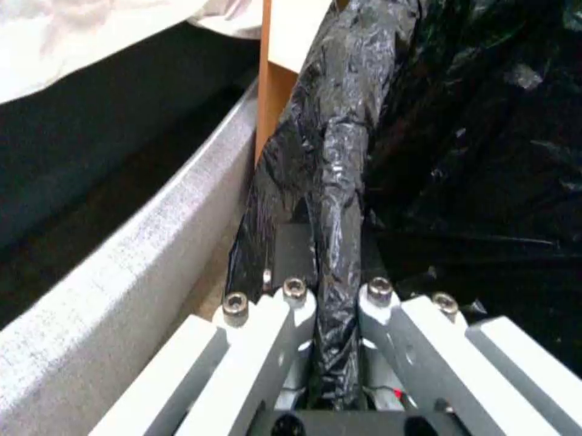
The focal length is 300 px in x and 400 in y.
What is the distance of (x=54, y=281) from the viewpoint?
26.6 centimetres

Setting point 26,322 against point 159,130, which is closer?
point 26,322

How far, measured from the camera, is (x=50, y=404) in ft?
0.83

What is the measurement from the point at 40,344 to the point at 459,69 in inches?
13.89

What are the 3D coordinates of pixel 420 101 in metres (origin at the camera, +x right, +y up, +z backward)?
(0.077, 0.051, -0.173)

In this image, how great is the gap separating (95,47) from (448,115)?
26.0 cm

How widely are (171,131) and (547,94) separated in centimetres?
35.0

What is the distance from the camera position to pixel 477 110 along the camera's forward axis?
183mm

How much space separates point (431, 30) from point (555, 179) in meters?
0.11

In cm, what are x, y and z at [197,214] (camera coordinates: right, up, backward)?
(-12.4, 0.2, -39.2)

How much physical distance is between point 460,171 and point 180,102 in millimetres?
310

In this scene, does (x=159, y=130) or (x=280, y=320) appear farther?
(x=159, y=130)

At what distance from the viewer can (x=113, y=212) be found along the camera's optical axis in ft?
1.00

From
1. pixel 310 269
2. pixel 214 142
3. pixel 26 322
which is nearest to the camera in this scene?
pixel 310 269

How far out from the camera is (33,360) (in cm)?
24.1

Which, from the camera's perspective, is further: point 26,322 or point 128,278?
point 128,278

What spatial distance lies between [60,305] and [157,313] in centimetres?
11.7

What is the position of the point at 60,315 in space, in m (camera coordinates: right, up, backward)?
(-0.206, -0.067, -0.260)

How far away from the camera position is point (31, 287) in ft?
0.81

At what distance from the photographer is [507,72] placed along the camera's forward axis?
17.1 cm

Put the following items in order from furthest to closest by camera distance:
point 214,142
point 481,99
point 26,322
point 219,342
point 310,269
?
1. point 214,142
2. point 26,322
3. point 481,99
4. point 310,269
5. point 219,342

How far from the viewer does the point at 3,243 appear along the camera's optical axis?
22.3 cm

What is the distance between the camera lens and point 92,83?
255 mm
